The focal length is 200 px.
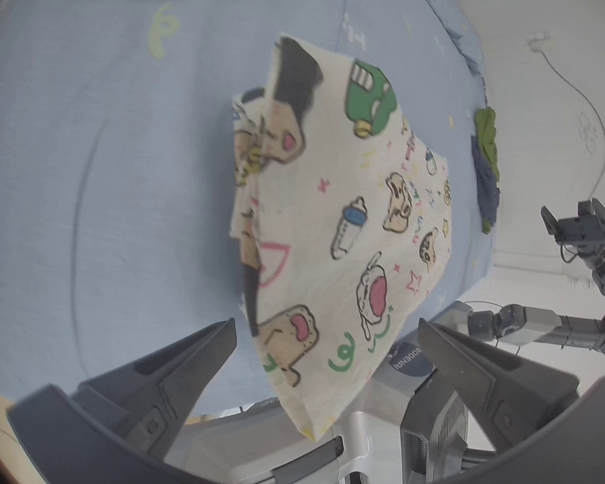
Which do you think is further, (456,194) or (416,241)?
(456,194)

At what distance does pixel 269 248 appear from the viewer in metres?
0.08

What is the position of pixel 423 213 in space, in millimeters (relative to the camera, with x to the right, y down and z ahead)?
(123, -28, 182)

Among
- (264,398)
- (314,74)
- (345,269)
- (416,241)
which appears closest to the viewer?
(314,74)

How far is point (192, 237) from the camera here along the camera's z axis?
0.11m

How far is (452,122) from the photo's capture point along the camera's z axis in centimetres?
33.2

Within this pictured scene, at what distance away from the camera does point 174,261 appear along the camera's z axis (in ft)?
0.35

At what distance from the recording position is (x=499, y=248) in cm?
71.4

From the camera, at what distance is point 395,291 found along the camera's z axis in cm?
15.0

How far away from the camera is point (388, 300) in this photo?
143mm

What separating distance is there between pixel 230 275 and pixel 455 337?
12.5cm

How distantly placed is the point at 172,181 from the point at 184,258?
0.144ft

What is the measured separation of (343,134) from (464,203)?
1.501ft

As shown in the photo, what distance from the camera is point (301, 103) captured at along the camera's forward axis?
68mm

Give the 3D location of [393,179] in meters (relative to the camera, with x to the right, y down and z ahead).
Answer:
(0.071, -0.048, 0.142)

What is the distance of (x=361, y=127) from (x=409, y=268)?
0.13 meters

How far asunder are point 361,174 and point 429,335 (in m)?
0.09

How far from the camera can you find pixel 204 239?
0.378 ft

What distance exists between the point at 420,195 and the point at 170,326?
23.4cm

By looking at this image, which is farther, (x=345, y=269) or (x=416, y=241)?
(x=416, y=241)

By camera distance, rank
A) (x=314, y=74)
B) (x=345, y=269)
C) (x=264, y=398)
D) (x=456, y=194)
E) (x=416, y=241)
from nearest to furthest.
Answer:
(x=314, y=74), (x=345, y=269), (x=264, y=398), (x=416, y=241), (x=456, y=194)

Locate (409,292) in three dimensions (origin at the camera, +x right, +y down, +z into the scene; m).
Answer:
(0.091, 0.045, 0.158)

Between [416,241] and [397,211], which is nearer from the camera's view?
[397,211]
